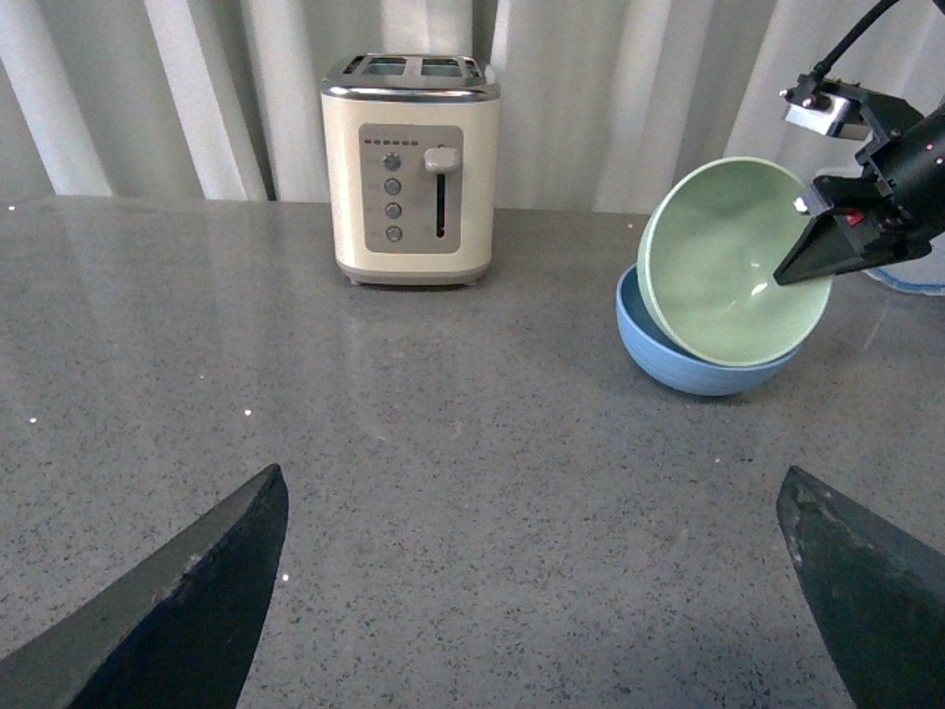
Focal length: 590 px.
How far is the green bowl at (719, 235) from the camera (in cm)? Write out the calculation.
True size ≈ 14.3 cm
Edges: (700, 167), (759, 364)
Size in the image = √((759 - 700)² + (364 - 167)²) = 206 px
Distance from the camera = focal length × true size / size in the image = 590 × 14.3 / 206 = 41.0 cm
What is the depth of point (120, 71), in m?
0.72
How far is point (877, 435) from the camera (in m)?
0.41
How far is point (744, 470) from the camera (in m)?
0.37
